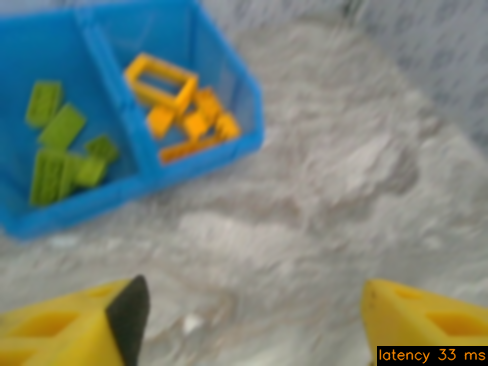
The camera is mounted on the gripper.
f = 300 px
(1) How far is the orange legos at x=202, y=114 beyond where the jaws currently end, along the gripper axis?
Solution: I'd say 0.372 metres.
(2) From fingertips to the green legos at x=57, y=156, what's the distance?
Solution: Distance is 0.314 metres.
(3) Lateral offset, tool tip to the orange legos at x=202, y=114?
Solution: About 0.072 metres to the left, I think.
